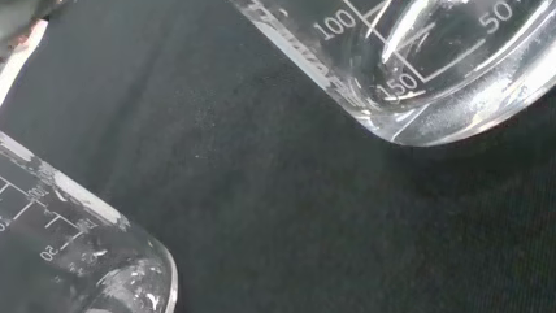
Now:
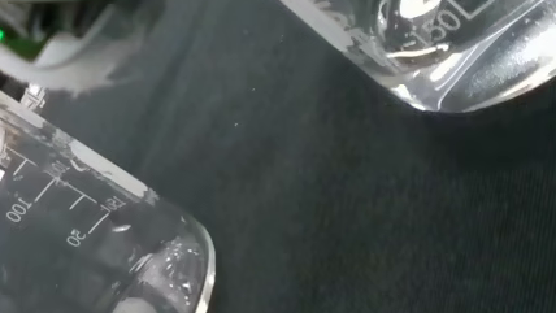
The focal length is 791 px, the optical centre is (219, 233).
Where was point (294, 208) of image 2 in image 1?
[250, 239]
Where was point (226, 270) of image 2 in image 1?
[189, 289]
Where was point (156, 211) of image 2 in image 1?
[125, 234]
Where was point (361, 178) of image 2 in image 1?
[308, 219]
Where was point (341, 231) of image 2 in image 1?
[290, 264]
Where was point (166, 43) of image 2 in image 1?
[129, 64]
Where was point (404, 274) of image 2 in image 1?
[341, 306]
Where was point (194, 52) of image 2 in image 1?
[157, 78]
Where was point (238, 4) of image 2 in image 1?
[200, 37]
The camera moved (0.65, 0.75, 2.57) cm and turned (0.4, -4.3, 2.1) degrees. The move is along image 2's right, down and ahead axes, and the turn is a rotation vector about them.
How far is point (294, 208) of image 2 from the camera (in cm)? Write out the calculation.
Match in image 1: (250, 239)
Lens distortion: small
Corrected for the turn = (250, 239) rotated by (-0.4, 4.3, -2.1) degrees = (310, 242)
Disparity in y = 242 - 208 = 34 px
Pixels from centre = 242 - 233 = 9 px
Depth = (focal length · move down - pixels from centre · move ahead) / disparity = (791 · 0.75 - 9 · 2.57) / 34 = (593.25 - 23.13) / 34 = 570.12 / 34 = 16.8 cm
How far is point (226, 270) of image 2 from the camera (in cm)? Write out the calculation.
Match in image 1: (189, 289)
Lens distortion: small
Corrected for the turn = (189, 289) rotated by (-0.4, 4.3, -2.1) degrees = (251, 295)
Disparity in x = 251 - 226 = 25 px
Pixels from centre = 251 - 219 = 32 px
Depth = (focal length · move right - pixels from centre · move ahead) / disparity = (791 · 0.65 - 32 · 2.57) / 25 = (514.15 - 82.24) / 25 = 431.91 / 25 = 17.3 cm
